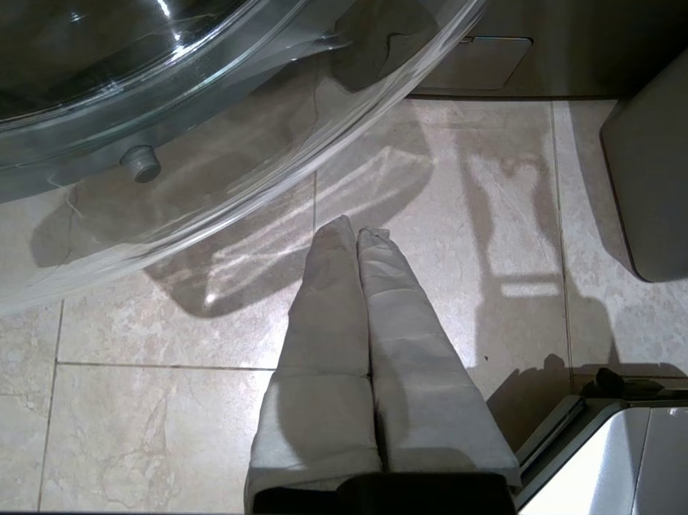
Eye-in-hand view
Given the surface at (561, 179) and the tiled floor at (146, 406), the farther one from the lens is the surface at (561, 179).
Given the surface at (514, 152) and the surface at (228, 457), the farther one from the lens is the surface at (514, 152).
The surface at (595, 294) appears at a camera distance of 663 mm.
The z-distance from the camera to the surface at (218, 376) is 610 mm.
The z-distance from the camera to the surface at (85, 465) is 577 mm.
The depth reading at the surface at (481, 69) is 628 mm.
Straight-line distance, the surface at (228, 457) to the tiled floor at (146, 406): 122 mm.
